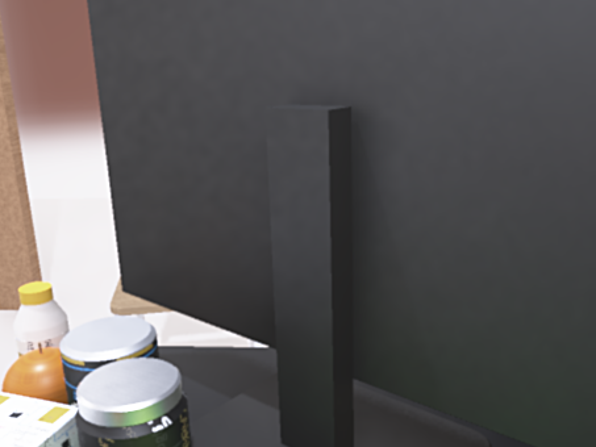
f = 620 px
Question: which is deeper the surface at column 1, row 337 or the monitor near column 417, row 196
Answer: My answer is the surface at column 1, row 337.

Question: From the camera, how far is the jar near column 129, row 434?
Answer: 38.9 cm, roughly.

Question: What is the depth value of the surface at column 223, row 158?
Answer: Looks like 51.1 cm.

